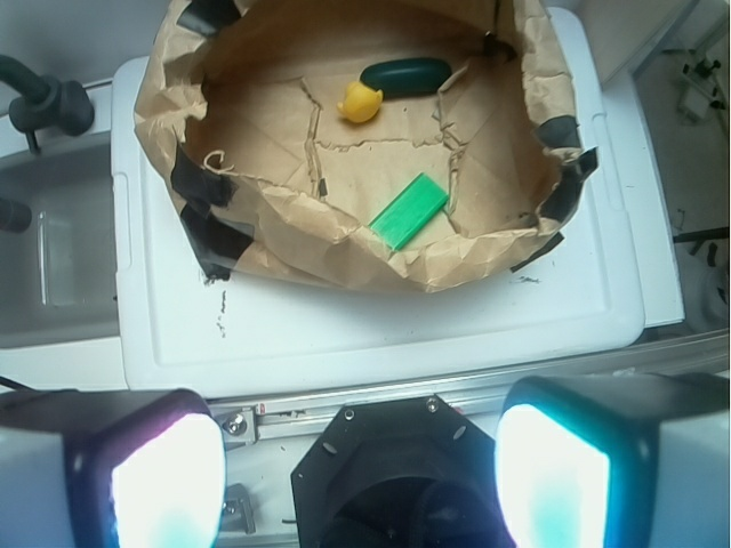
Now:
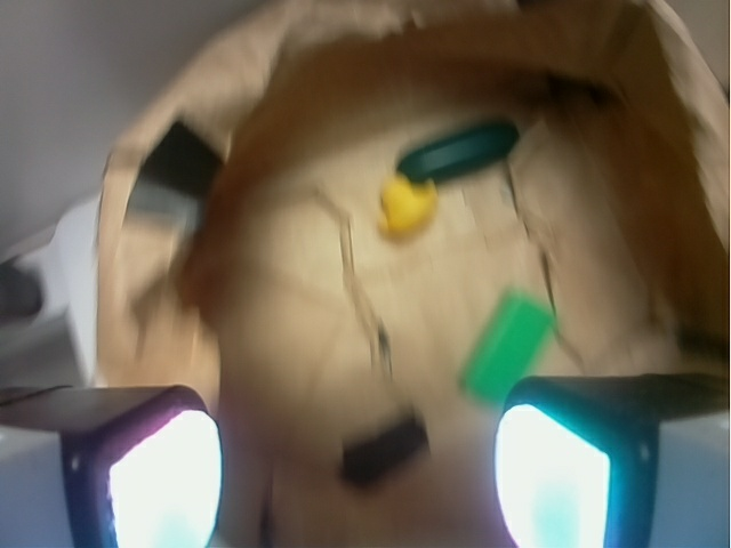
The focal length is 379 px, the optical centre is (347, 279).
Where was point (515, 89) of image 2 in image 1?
[458, 44]
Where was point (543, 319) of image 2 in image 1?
[439, 199]
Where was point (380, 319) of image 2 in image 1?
[324, 174]
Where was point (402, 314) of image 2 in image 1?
[340, 177]
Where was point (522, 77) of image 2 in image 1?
[463, 35]
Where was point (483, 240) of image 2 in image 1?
[410, 140]
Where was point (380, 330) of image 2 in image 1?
[322, 184]
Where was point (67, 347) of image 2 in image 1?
[97, 158]
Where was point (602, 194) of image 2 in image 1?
[503, 126]
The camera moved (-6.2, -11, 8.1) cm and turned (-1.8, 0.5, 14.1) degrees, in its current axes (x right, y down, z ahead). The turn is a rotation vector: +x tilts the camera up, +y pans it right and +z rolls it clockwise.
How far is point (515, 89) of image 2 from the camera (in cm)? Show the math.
Same point in image 1: (458, 44)
Lens distortion: too large to triangulate
Estimated depth ≈ 21.9 cm
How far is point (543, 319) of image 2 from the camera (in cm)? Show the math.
Same point in image 1: (439, 199)
Lens distortion: small
Corrected for the turn = (439, 199) rotated by (1.8, -0.5, -14.1) degrees = (412, 167)
Disparity in y = 167 − 319 = -152 px
Pixels from centre = 167 − 279 = -112 px
Depth = (focal length × move down − pixels from centre × move ahead) ÷ disparity = (379 × (-11) − (-112) × 8.1) ÷ (-152) = (-4169 − (-907.2)) ÷ (-152) = -3261.8 ÷ (-152) = 21.5 cm
